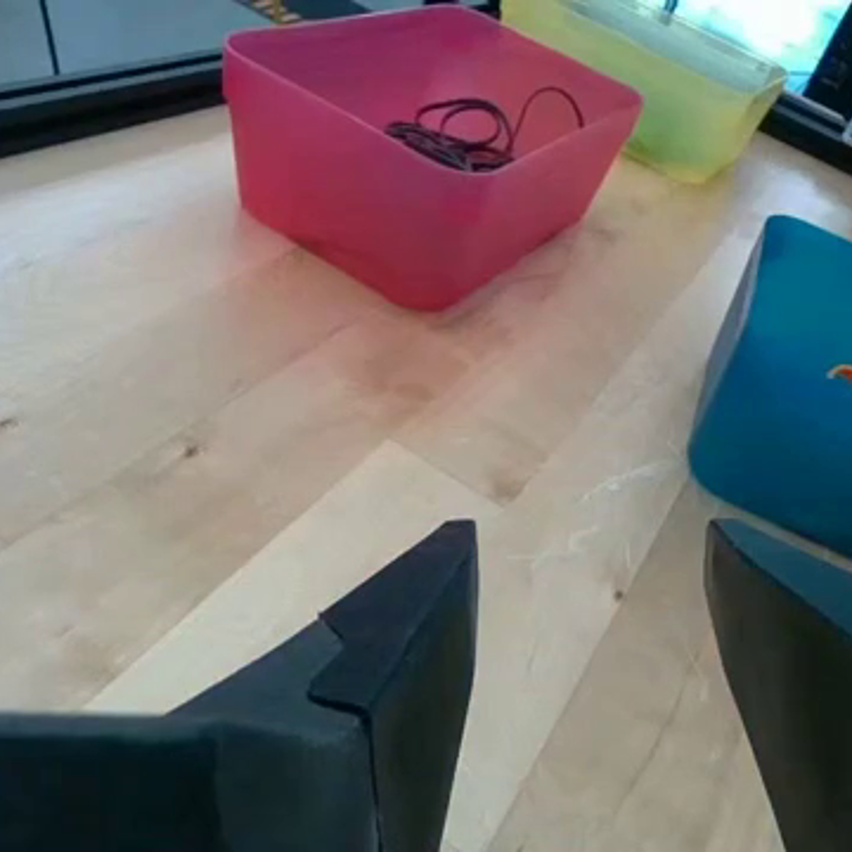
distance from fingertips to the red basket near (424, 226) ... 21 centimetres.
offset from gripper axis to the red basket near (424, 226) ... 5 centimetres left and 3 centimetres up.
